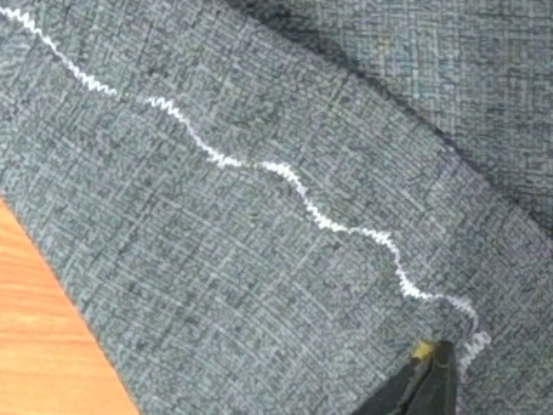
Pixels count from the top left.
Question: Would you say pixel [442, 389] is behind pixel [217, 368], depth-wise, from the camera's view? Answer in JSON.
Answer: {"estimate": false}

Question: How far away from the viewer does pixel [387, 27] sit (centimeters)? Answer in JSON.
Answer: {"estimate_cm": 14.7}

Question: I want to know how far pixel [397, 168] is from the camera. Measure in centimeters. Answer in JSON.
Answer: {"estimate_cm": 15.2}

Question: So is pixel [143, 133] further from the camera than 34cm, would you say? Answer in JSON.
Answer: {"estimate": false}

Question: distance camera pixel [519, 208]
Measure in centimeters. Answer in JSON.
Answer: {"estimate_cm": 14.8}

